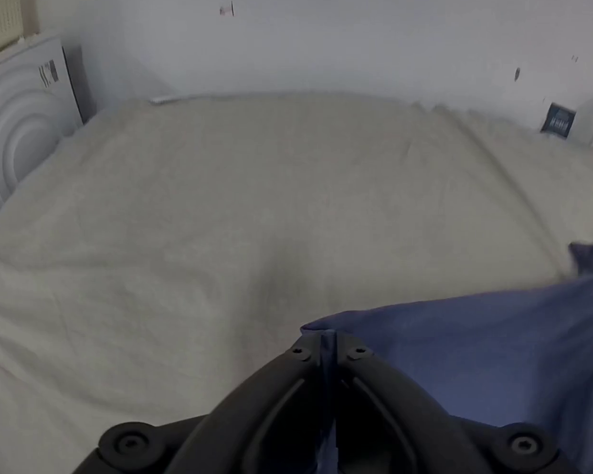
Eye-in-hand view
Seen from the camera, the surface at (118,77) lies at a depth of 0.765 meters.
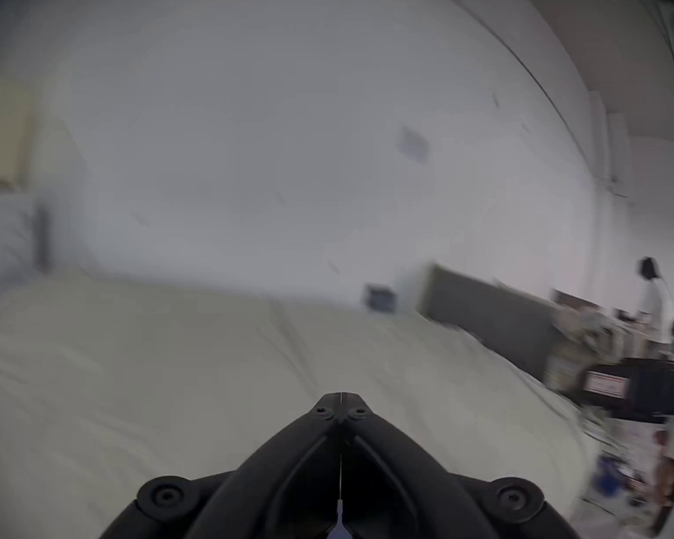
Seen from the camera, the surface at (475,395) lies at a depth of 0.610 meters.
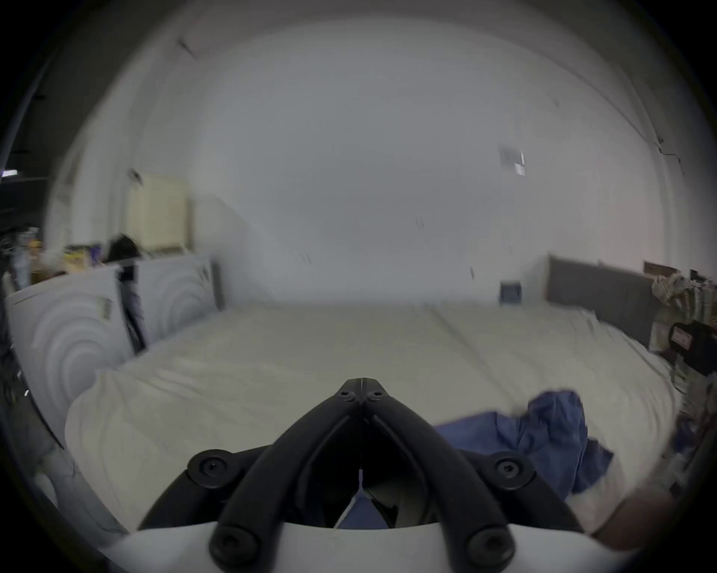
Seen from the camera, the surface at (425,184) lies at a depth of 1.075 meters.
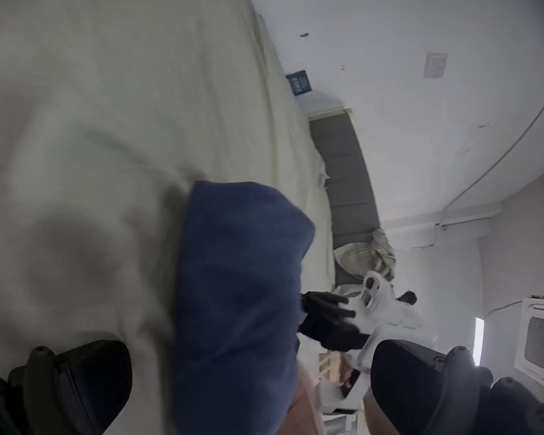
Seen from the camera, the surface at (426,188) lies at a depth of 2.786 meters.
